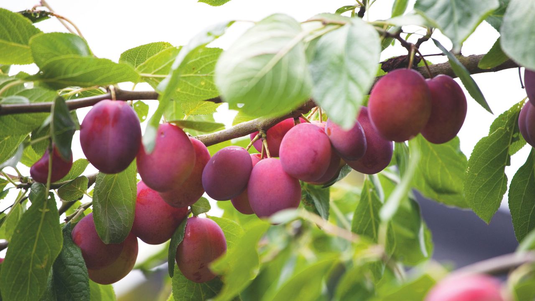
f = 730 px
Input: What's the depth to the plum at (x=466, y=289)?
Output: Approximately 0.377 m
